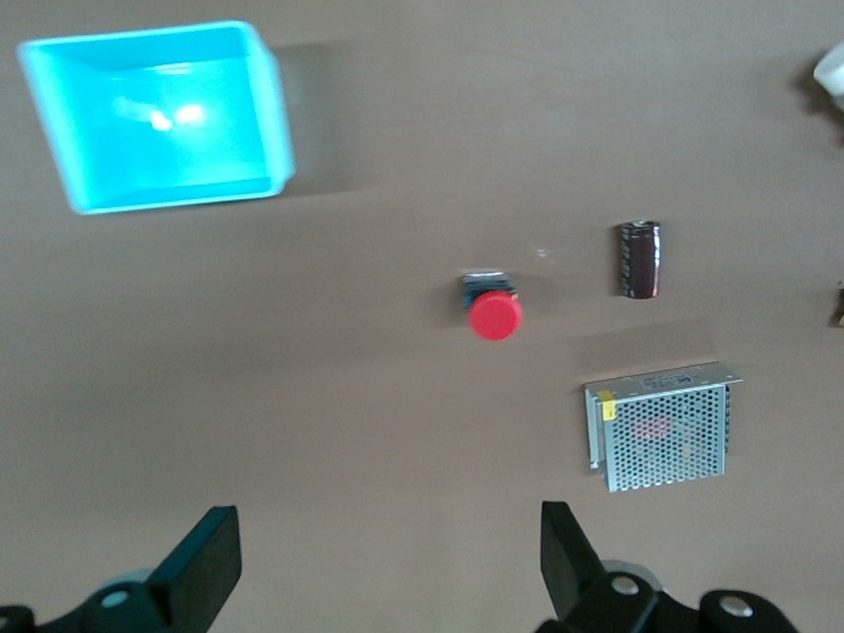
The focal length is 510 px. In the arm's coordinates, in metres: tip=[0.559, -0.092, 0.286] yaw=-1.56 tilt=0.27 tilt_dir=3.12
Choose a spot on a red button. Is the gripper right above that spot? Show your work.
Red button: at (496, 317)
Spot straight below the gripper: (415, 272)
Gap right in the image ≈ 0.061 m
Gap up in the image ≈ -0.016 m
Image right, in the arm's axes = (cos(yaw), sin(yaw)) = (cos(-1.56), sin(-1.56)) = (0.011, -1.000)
Image up, in the arm's axes = (-sin(yaw), cos(yaw)) = (1.000, 0.011)
Move = gap right * image right + gap up * image up = 0.061 * (0.011, -1.000) + (-0.016) * (1.000, 0.011) = (-0.015, -0.061) m
New position = tip + move = (0.559, -0.092) + (-0.015, -0.061) = (0.544, -0.153) m
Distance to move = sqrt((-0.015)^2 + (-0.061)^2) = 0.063 m
Lined up (within 0.02 m)? 0.063 >= 0.02, so no
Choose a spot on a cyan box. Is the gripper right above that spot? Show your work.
Cyan box: at (158, 118)
Spot straight below the gripper: (415, 272)
Gap right in the image ≈ -0.199 m
Gap up in the image ≈ 0.131 m
Image right, in the arm's axes = (cos(yaw), sin(yaw)) = (cos(-1.56), sin(-1.56)) = (0.011, -1.000)
Image up, in the arm's axes = (-sin(yaw), cos(yaw)) = (1.000, 0.011)
Move = gap right * image right + gap up * image up = -0.199 * (0.011, -1.000) + 0.131 * (1.000, 0.011) = (0.129, 0.200) m
New position = tip + move = (0.559, -0.092) + (0.129, 0.200) = (0.688, 0.108) m
Distance to move = sqrt(0.129^2 + 0.200^2) = 0.238 m
Lined up (within 0.02 m)? 0.238 >= 0.02, so no
